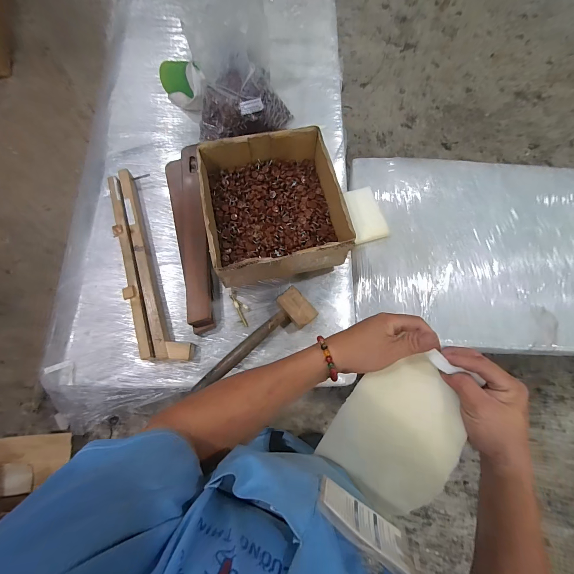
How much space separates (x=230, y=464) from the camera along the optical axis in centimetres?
24.9

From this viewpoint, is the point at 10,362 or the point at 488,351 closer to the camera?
the point at 488,351

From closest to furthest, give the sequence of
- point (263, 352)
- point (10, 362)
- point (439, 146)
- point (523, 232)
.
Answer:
point (263, 352) → point (523, 232) → point (10, 362) → point (439, 146)

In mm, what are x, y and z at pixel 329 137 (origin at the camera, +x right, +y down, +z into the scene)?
(120, -424, 811)

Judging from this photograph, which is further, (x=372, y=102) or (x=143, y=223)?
(x=372, y=102)

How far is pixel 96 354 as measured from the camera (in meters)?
0.62

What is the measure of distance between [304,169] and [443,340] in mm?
523

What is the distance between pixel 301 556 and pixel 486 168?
968mm

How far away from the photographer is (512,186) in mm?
780

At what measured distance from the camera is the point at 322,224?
26.65 inches

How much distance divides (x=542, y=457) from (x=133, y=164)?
183.8cm

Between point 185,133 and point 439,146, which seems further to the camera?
point 439,146

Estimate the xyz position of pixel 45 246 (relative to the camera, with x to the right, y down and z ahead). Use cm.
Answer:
(-116.7, -19.6, 138.4)

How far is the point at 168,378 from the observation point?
2.032 feet

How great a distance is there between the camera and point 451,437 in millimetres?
335

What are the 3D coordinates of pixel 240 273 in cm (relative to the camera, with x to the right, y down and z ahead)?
(-10.8, -3.1, 66.9)

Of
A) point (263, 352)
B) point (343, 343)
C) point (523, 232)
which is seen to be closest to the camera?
point (343, 343)

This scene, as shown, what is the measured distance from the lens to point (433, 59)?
183.2 cm

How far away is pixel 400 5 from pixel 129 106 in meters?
2.15

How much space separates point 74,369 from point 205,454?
1.553ft

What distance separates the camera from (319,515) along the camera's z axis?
9.38 inches

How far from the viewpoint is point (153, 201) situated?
734 mm

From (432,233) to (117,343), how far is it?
0.79 m
